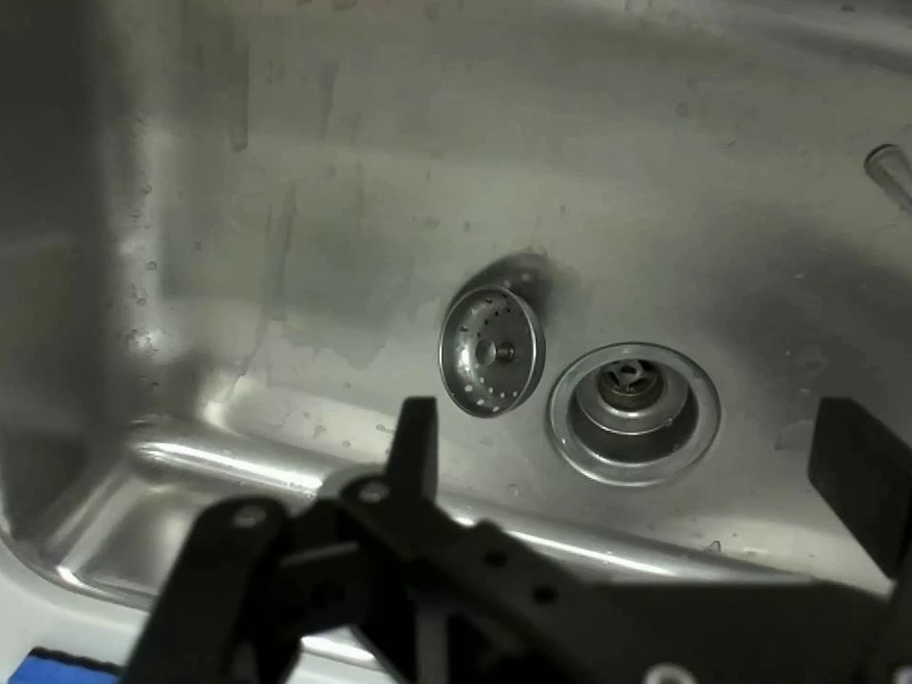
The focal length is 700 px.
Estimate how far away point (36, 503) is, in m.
0.413
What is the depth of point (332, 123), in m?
0.403
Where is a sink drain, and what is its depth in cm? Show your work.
Location: (632, 397)
Endpoints: (548, 414), (719, 414)
Span in the image = 719 - 548 = 171 px
Actual span ≈ 11.4 cm
Depth = focal length × actual span / span in the image = 700 × 11.4 / 171 = 46.7 cm
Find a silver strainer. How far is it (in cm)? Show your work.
Location: (492, 340)
Endpoints: (491, 286), (491, 416)
Span in the image = 416 - 286 = 130 px
Actual span ≈ 8.2 cm
Depth = focal length × actual span / span in the image = 700 × 8.2 / 130 = 44.2 cm
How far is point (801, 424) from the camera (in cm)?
45.7
